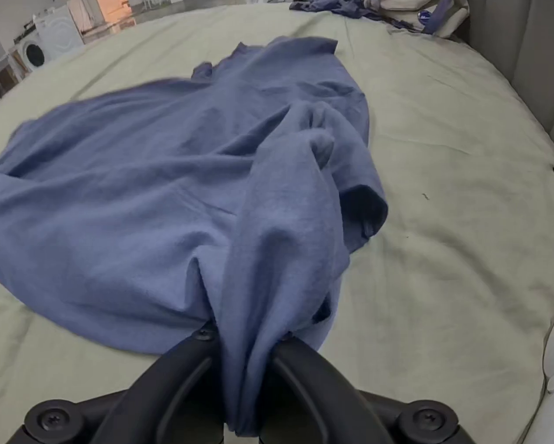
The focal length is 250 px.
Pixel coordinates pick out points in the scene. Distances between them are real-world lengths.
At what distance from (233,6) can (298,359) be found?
0.963 metres

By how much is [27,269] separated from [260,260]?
0.209 m

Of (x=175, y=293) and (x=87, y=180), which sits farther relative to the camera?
(x=87, y=180)

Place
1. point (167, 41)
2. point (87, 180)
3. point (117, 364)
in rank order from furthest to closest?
point (167, 41) → point (87, 180) → point (117, 364)

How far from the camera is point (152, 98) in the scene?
272 mm

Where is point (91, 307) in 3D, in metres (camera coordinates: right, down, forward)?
(-0.122, 0.059, 0.129)

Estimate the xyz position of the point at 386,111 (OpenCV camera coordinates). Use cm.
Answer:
(12.0, -11.6, 23.8)

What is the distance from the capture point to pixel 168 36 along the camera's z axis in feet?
1.554

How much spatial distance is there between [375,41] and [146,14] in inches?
240.88

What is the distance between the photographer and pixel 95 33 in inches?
140.72

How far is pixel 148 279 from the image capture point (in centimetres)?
12.9

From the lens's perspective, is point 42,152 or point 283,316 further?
point 42,152

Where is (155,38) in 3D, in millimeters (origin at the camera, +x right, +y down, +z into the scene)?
(-299, -485, 481)

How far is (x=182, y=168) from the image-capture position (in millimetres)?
171

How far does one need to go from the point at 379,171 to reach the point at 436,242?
72mm

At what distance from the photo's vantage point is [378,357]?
0.409ft

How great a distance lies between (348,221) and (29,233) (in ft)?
0.890

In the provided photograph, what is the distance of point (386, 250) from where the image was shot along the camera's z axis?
0.519 feet

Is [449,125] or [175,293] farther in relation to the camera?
[449,125]

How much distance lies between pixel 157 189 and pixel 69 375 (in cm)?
15.6

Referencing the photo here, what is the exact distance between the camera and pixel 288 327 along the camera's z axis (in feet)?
0.283

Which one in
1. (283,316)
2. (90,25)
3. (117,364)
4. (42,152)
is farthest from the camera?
(90,25)

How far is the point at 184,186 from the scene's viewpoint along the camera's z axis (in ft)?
0.552
